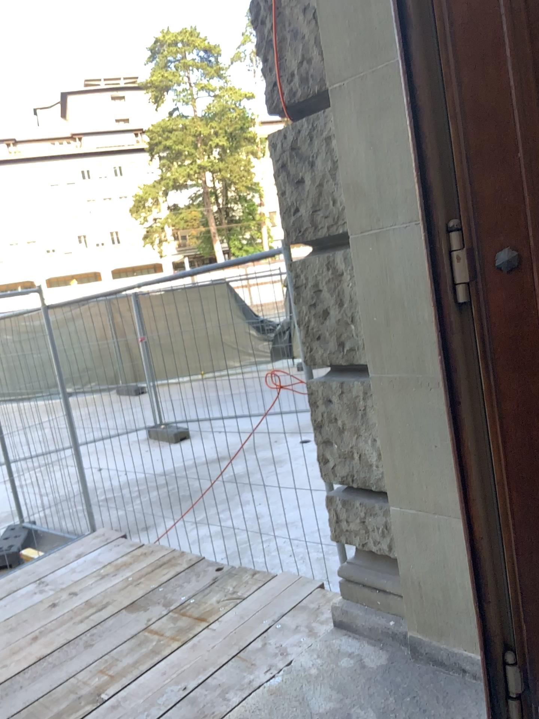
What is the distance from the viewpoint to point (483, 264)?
1670mm

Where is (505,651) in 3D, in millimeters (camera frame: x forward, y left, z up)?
(1854, -732, -926)

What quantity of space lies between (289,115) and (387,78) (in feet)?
1.62

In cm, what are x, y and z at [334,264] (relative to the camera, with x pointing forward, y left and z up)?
(235, -26, 34)

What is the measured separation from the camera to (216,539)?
457cm

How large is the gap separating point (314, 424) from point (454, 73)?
1.45 meters

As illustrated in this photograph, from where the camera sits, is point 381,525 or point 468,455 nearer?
point 468,455

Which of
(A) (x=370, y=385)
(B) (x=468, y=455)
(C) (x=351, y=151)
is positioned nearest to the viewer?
(B) (x=468, y=455)

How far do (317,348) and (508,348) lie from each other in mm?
937

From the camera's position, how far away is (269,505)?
499 centimetres

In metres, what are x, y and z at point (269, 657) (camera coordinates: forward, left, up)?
(2.50, -0.01, -1.27)

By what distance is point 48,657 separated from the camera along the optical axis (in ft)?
9.22

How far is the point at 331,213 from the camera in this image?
230cm

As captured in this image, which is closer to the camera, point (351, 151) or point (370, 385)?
point (351, 151)

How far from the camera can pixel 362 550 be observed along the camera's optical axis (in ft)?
8.28

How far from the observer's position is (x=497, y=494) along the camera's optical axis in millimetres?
1773

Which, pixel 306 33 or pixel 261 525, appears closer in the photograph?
pixel 306 33

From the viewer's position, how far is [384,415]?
7.36 ft

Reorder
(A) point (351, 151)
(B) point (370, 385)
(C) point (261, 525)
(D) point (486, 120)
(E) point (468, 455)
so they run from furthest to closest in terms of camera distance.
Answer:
(C) point (261, 525)
(B) point (370, 385)
(A) point (351, 151)
(E) point (468, 455)
(D) point (486, 120)

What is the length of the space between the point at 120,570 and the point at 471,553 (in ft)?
7.56

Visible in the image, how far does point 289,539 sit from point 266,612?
1440mm

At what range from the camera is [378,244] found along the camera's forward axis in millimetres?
2084

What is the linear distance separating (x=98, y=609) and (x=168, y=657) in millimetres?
703
